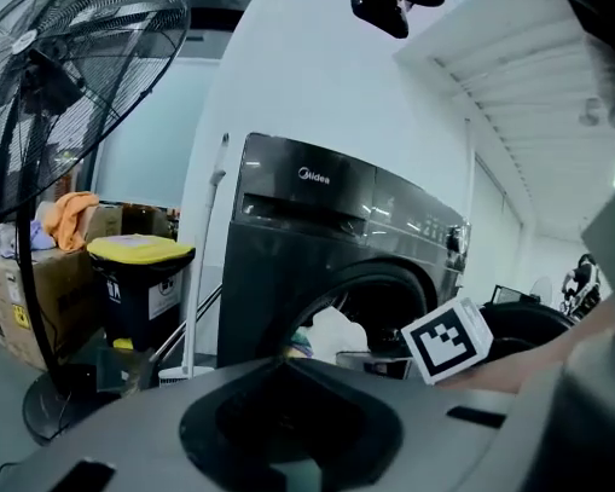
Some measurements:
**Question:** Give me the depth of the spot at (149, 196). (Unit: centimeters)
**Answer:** 101.3 cm, roughly.

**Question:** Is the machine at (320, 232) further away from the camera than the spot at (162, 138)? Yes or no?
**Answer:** no

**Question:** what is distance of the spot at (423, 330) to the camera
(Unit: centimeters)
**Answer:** I'd estimate 16.1 cm.

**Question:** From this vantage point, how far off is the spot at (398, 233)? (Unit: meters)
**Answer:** Around 0.310 m.

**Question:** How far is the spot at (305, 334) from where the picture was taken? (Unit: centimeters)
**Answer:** That's 29.0 cm.

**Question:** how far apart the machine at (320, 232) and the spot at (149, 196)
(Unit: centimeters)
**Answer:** Looks like 139.9 cm.

